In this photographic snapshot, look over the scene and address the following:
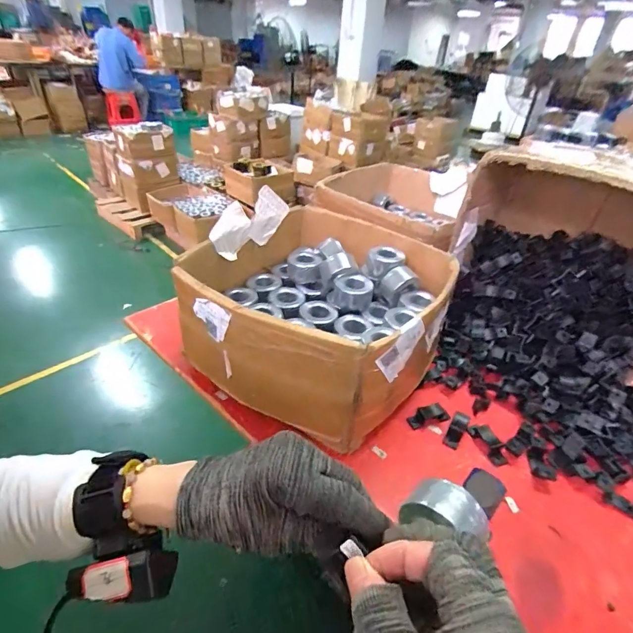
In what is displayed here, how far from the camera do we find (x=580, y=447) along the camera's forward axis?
51.9 centimetres

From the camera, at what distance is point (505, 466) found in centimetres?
51.2

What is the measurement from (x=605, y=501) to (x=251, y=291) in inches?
22.42

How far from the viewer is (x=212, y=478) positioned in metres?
0.256

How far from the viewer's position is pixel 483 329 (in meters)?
0.658

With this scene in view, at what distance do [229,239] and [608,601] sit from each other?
0.646 meters

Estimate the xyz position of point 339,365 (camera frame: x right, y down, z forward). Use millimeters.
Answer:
(26, 55, 440)

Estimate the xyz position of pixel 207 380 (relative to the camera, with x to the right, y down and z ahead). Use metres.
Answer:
(-0.161, 0.094, 0.578)

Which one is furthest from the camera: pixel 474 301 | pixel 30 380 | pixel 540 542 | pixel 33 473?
pixel 30 380

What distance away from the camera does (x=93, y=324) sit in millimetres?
2422

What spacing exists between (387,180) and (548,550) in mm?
906

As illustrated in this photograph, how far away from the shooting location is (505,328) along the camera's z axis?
654 millimetres

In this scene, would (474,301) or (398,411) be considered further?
(474,301)

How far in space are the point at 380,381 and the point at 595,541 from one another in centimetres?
29.6

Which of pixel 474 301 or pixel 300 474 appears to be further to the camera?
pixel 474 301

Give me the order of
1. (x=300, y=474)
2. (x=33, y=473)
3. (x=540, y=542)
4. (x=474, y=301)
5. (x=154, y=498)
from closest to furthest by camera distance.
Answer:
(x=300, y=474) → (x=154, y=498) → (x=33, y=473) → (x=540, y=542) → (x=474, y=301)

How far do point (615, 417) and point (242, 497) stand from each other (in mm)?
553

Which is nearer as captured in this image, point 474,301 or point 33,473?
point 33,473

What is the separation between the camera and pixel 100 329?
2371 millimetres

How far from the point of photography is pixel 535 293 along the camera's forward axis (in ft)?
2.201

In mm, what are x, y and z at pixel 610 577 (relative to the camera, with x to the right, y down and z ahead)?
(307, 273, 408)

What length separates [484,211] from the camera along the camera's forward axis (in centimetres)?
75.2

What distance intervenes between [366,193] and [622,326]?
0.703 metres
